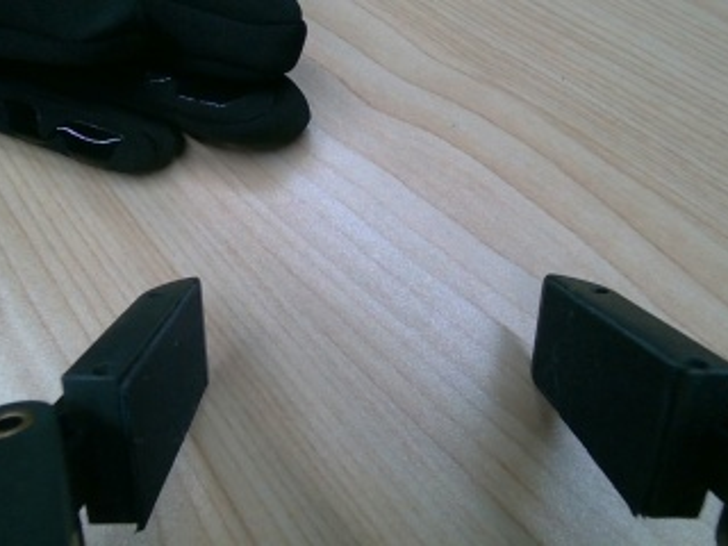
**Question:** What distance separates the black glove located at (x=108, y=69) from the camera, in inches?
**Answer:** 4.9in

**Question:** How far does the camera sit from the surface at (x=406, y=39), in inches?
**Answer:** 6.0in

**Question:** From where this photo was taken, how far away is the surface at (x=656, y=503), in inches?
**Answer:** 2.7in

**Question:** i need the depth for the surface at (x=237, y=255)
Answer in inches.
**Answer:** 4.6in

**Question:** From this vantage point, how far off is the surface at (x=151, y=105), in inches?
**Answer:** 4.8in

**Question:** More than 8in between the camera and the surface at (x=483, y=174)? Reply YES or NO.
**Answer:** NO

